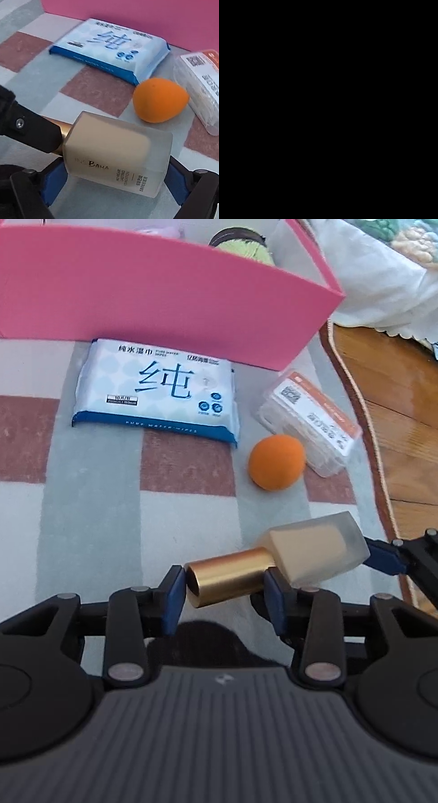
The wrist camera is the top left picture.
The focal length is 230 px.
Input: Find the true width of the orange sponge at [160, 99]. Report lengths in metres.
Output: 0.046m.
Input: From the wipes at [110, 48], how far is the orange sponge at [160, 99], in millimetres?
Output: 90mm.
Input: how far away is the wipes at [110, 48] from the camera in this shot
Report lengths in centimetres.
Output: 24.4cm.
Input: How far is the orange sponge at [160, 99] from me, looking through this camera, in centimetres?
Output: 18.9cm.
